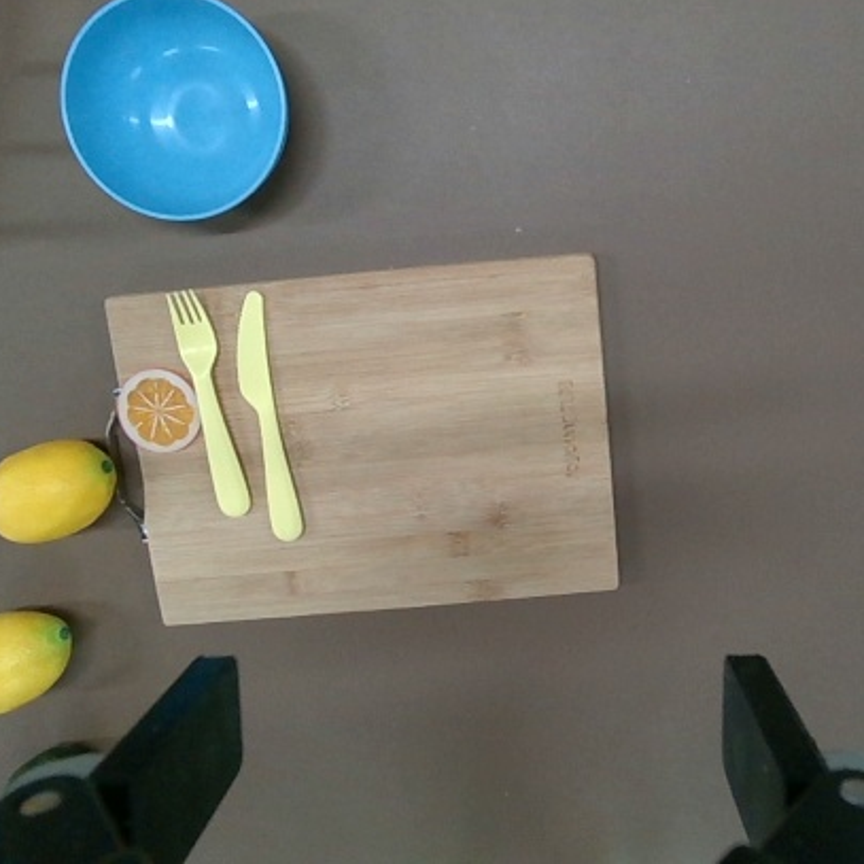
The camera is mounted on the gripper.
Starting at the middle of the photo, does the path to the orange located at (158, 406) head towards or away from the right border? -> Away from
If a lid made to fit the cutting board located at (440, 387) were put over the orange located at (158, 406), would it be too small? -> No
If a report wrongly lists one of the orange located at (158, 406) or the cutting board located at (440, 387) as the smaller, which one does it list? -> The cutting board
